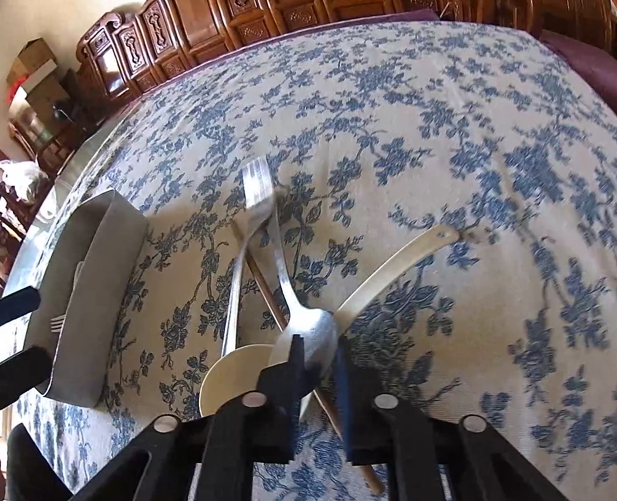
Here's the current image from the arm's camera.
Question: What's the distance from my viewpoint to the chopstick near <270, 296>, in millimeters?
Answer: 176 mm.

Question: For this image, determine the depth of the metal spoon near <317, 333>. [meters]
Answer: 0.126 m.

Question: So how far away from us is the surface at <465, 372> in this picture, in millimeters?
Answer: 117 mm.

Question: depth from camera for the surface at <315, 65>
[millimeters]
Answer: 355 mm.

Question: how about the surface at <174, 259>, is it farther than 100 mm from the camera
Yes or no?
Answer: Yes.

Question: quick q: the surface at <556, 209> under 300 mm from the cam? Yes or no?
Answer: Yes.

